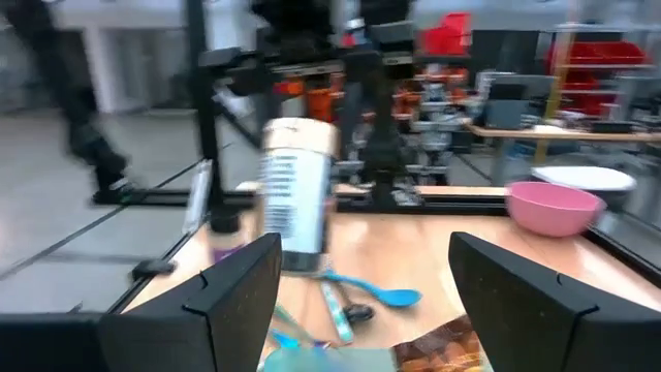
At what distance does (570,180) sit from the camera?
1.71 meters

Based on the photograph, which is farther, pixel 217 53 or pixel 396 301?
pixel 396 301

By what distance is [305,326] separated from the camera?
0.40 meters

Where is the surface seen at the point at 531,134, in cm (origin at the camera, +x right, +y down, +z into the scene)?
(122.5, -32.4, 204.5)

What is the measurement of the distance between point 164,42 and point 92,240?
4087 mm

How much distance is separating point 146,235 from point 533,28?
5208mm

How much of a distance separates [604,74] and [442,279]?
4.96 metres

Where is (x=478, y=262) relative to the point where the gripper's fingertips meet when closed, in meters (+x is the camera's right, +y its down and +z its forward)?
(0.028, 0.001, -0.021)

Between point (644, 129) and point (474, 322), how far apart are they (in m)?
2.82

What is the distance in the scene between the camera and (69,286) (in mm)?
1792

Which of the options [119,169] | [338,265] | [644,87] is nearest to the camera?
[338,265]

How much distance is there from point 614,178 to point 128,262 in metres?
2.76

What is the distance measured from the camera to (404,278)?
491 mm

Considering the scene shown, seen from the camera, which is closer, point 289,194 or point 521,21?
point 289,194

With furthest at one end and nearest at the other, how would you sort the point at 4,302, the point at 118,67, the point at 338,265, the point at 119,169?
the point at 118,67, the point at 4,302, the point at 119,169, the point at 338,265

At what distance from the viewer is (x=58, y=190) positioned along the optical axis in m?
3.16

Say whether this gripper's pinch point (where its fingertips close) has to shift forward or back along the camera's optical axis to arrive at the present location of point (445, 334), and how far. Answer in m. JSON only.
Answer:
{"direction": "forward", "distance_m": 0.131}

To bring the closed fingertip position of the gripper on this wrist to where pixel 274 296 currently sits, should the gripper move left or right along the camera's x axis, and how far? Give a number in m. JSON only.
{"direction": "left", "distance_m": 0.027}

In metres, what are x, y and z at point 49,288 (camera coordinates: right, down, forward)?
(-1.511, 0.540, 1.771)

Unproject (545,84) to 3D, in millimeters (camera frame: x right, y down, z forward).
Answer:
(1448, -700, 2250)

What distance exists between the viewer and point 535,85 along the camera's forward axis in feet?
7.19

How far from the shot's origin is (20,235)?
2.32 metres

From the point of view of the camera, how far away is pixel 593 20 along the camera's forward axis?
170.35 inches

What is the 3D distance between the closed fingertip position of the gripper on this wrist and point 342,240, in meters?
0.50

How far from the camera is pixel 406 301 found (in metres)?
0.43

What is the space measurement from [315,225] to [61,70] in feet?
2.44

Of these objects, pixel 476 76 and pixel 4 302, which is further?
pixel 476 76
